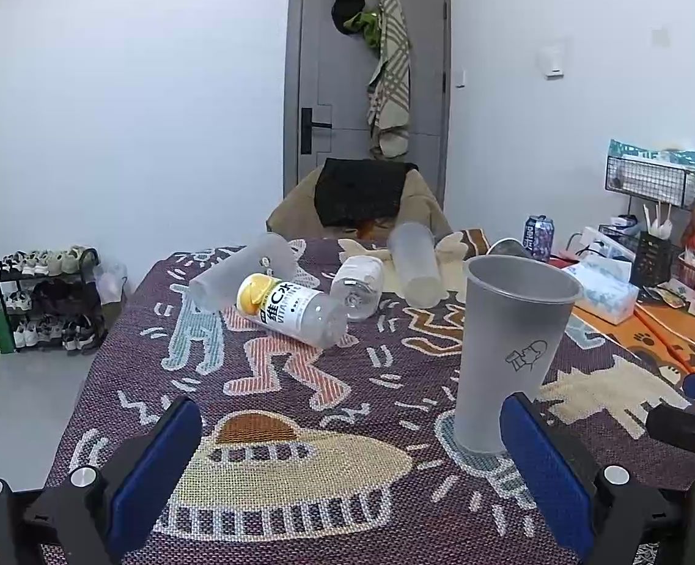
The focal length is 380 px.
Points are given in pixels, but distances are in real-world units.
Going straight from the spot at pixel 579,366 to the spot at pixel 367,476 covers 30 cm.
The spot at pixel 579,366 appears at a camera distance of 39 cm.
Of the spot at pixel 467,76 and the spot at pixel 367,476, the one sitting further away is the spot at pixel 467,76.
The spot at pixel 272,257 lies at roughly 55 cm from the camera.
The Euclidean distance from the spot at pixel 386,124 to the spot at pixel 272,257 measures 141 cm.
The z-distance from the camera to the spot at pixel 386,124 is 172 cm.
The real-world distance between the spot at pixel 350,397 and the spot at pixel 62,279 is approximately 186 cm.
Looking through the camera, the spot at pixel 62,279 is about 151 cm away.
